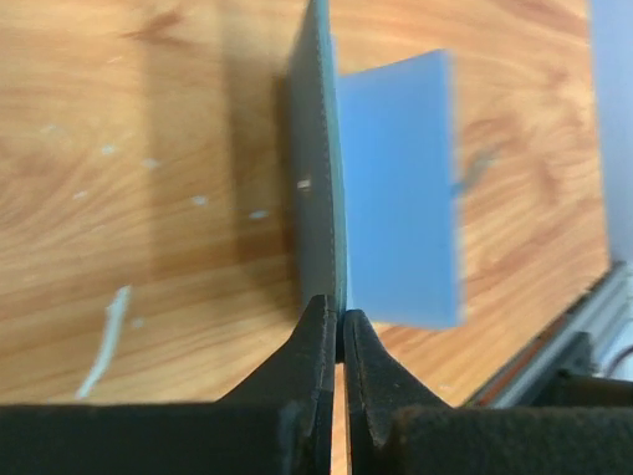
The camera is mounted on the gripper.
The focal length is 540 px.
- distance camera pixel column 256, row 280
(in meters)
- Close to 0.205 meters.
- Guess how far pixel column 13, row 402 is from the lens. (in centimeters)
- Estimated at 14.3 centimeters.
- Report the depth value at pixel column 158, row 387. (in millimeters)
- It's roughly 173 millimeters from the lens.
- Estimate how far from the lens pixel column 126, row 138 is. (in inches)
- Roughly 6.7 inches.
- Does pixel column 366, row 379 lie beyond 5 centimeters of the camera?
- Yes
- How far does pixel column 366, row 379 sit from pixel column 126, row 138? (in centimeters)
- About 11.6 centimeters, straight-line.
